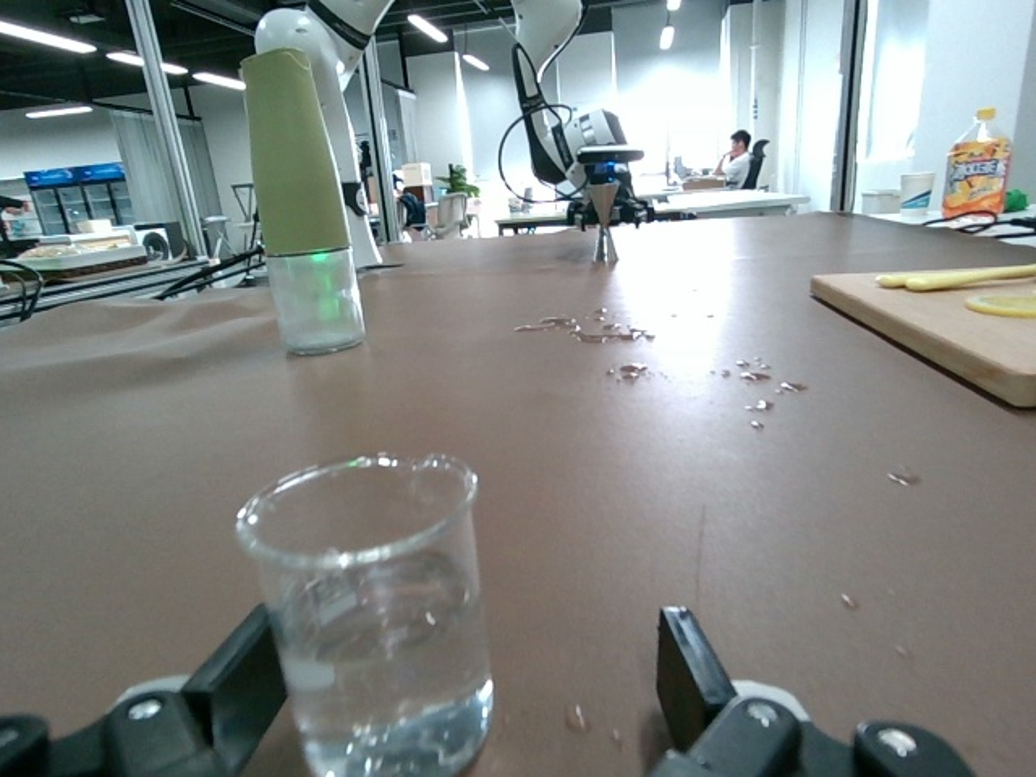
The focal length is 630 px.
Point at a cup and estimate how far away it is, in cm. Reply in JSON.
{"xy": [386, 643], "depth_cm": 12.1}
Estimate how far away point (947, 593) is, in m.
0.176
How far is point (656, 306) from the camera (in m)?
0.609
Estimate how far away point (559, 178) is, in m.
0.974
